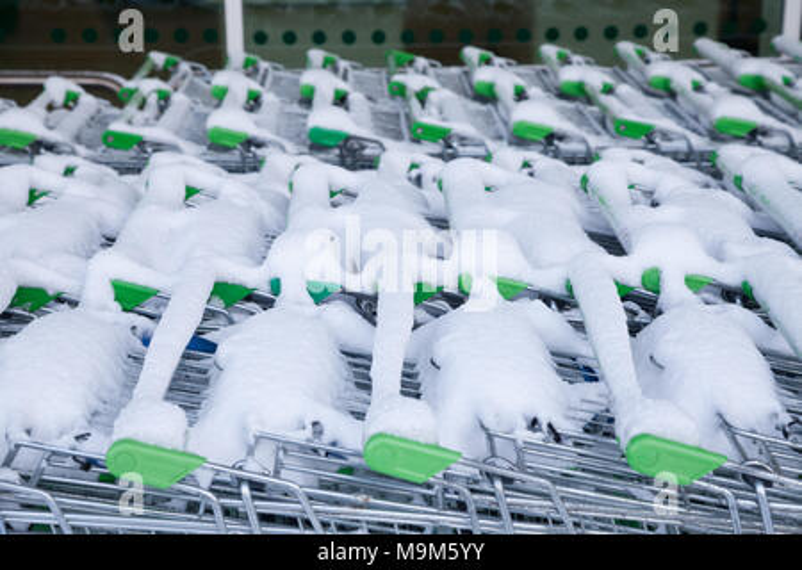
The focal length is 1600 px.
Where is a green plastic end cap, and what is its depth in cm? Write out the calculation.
Location: (150, 462)
Opposite edges: (106, 456), (205, 462)
Apparent span = √((205 − 106)² + (462 − 456)²) = 99 px
Real span ≈ 12.0 cm
Depth = focal length × real span ÷ apparent span = 1600 × 12.0 ÷ 99 = 193.9 cm
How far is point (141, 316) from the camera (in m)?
2.34
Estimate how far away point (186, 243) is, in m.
2.43
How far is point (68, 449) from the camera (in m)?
2.02
